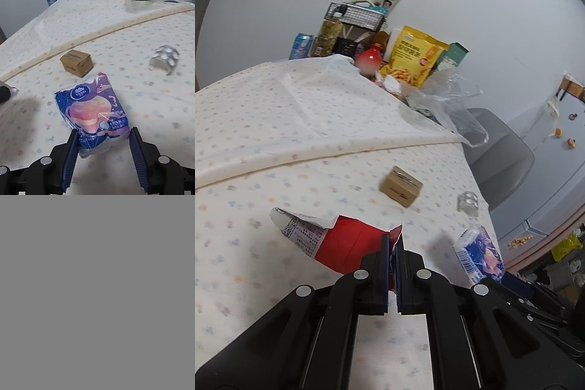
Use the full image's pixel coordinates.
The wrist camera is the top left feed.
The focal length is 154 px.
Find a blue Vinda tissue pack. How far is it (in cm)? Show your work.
Position in the image: (92, 110)
Endpoints: (70, 127), (120, 103)
Size in the image = √((120 - 70)² + (127 - 103)²) = 55 px
Actual size ≈ 4.6 cm
Distance from the camera = focal length · actual size / size in the image = 154 · 4.6 / 55 = 12.9 cm
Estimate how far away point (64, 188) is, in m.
0.067
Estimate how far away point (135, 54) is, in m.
0.262
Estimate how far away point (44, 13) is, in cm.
55.5
